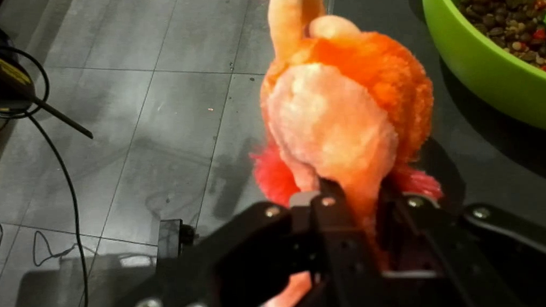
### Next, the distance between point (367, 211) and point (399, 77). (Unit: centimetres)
~5.0 centimetres

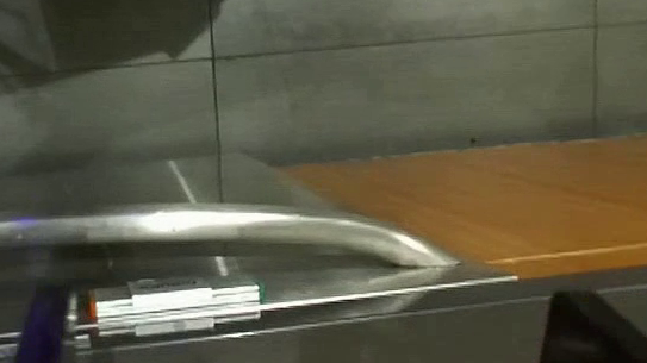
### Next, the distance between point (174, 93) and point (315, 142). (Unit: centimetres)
~24.1 centimetres

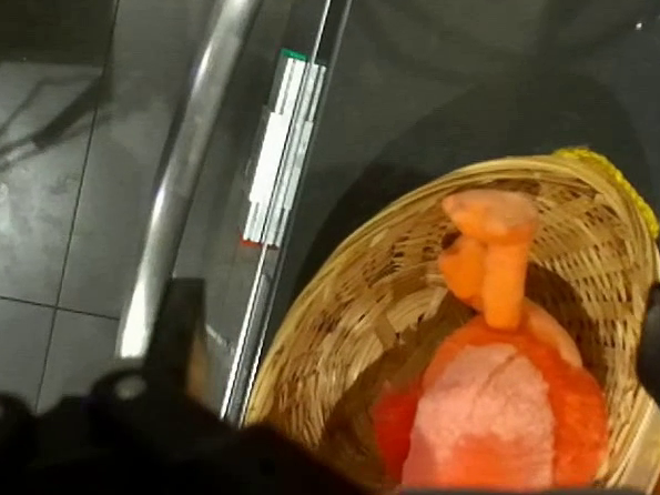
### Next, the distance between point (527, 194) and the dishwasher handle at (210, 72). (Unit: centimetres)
~19.0 centimetres

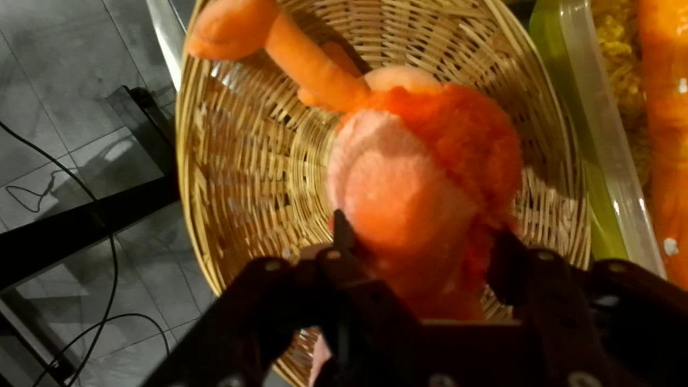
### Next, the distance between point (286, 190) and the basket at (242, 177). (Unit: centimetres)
~2.9 centimetres

